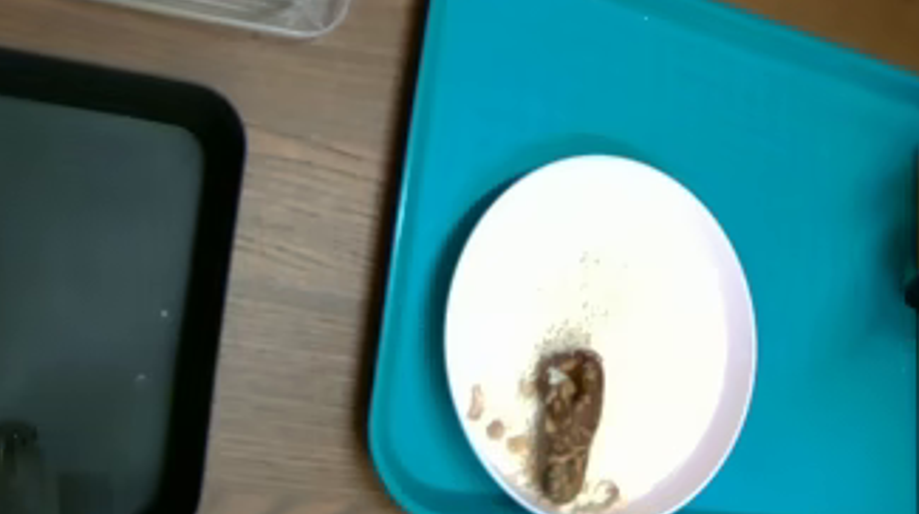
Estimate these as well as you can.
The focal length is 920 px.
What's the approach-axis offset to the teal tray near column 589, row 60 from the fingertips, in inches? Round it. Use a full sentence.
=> The gripper's remaining advance to be level with the teal tray near column 589, row 60 is 16 in.
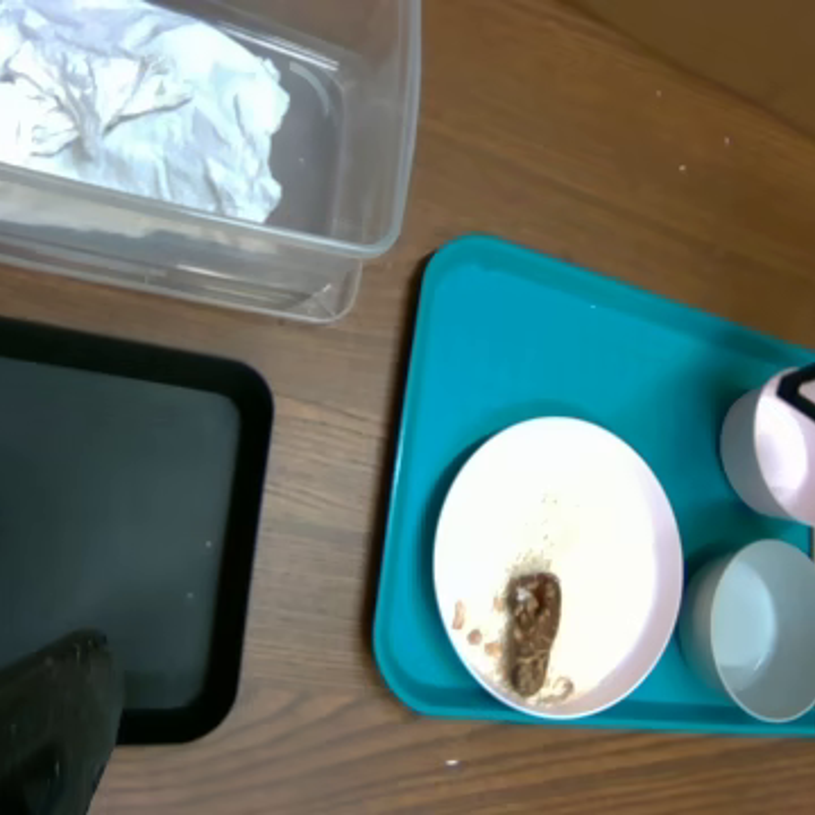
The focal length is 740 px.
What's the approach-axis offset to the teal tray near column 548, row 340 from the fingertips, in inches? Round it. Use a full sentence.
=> The gripper's remaining advance to be level with the teal tray near column 548, row 340 is 16 in.
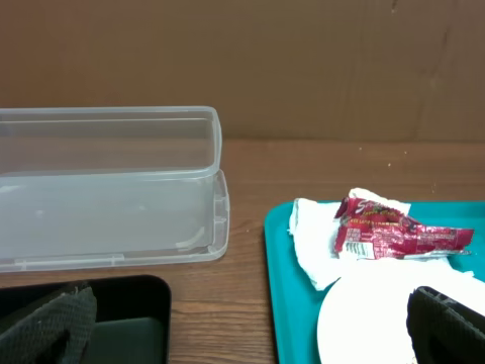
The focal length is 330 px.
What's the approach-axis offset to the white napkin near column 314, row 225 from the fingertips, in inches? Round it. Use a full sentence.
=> The gripper's remaining advance to be level with the white napkin near column 314, row 225 is 9 in.
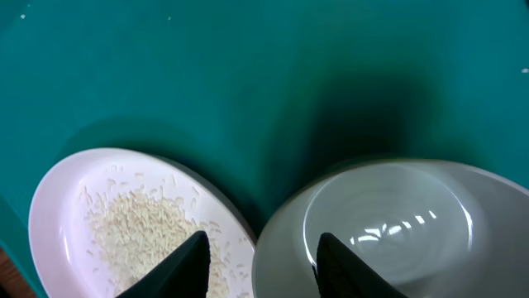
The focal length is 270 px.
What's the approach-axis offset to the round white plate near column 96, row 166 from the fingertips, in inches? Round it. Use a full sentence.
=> The gripper's remaining advance to be level with the round white plate near column 96, row 166 is 3 in.
